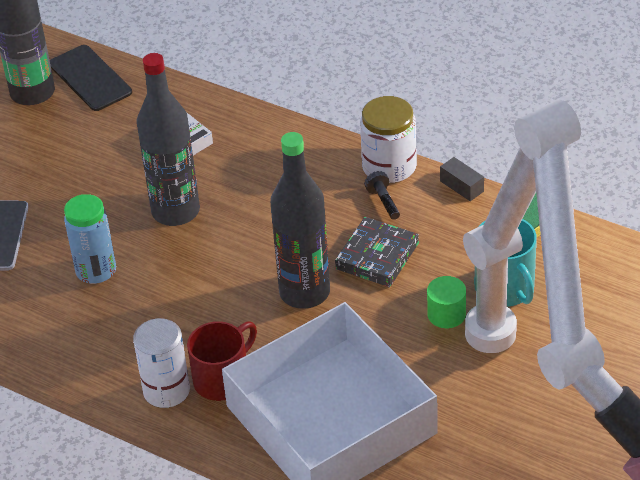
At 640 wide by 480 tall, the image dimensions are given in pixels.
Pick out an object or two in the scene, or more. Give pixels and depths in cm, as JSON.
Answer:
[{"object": "cylinder", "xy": [446, 302], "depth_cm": 261.3}, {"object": "bin", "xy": [330, 399], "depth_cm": 256.1}]

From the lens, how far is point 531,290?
8.543ft

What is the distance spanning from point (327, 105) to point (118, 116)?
123.0 centimetres

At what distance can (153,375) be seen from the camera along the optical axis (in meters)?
2.52

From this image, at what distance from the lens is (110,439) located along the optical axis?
3534 mm

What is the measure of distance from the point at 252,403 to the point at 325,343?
0.19 metres

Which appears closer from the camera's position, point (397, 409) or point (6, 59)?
point (397, 409)

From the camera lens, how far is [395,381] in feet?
8.38

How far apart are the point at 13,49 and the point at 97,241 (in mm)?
446

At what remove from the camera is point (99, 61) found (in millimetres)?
3096

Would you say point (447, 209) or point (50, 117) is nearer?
point (447, 209)

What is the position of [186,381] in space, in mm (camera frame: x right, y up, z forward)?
(-186, -197, 2560)

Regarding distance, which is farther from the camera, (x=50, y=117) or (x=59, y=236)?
(x=50, y=117)

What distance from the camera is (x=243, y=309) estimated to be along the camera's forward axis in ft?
8.84

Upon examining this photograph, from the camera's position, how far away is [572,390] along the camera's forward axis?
2.56 m

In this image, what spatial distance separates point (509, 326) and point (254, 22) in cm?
196.8

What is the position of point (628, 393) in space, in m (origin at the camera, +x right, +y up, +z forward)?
(0.372, -0.185, 2.210)

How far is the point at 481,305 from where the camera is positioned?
256.4cm
